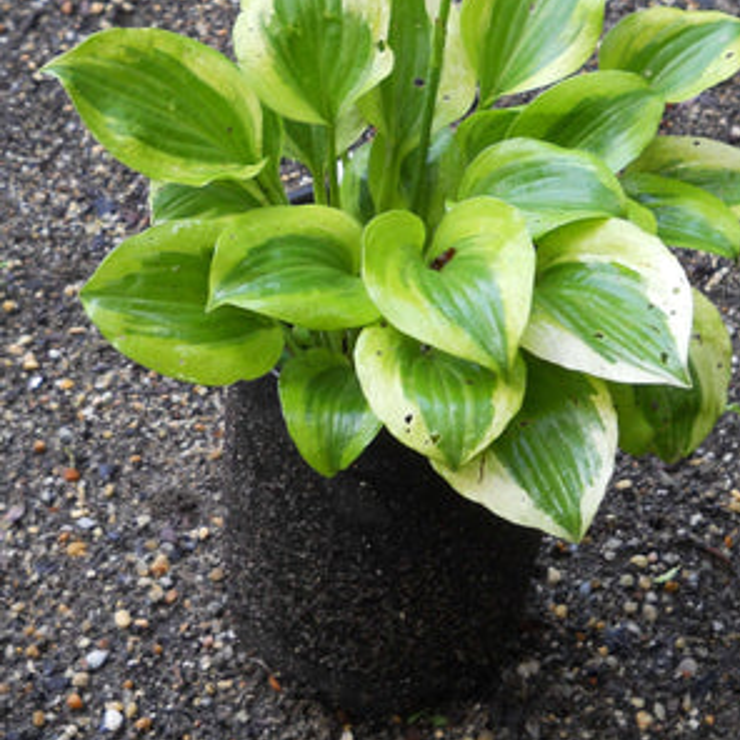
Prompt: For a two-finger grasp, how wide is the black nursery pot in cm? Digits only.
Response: 17.3

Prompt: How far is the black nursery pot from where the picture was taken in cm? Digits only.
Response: 111.5

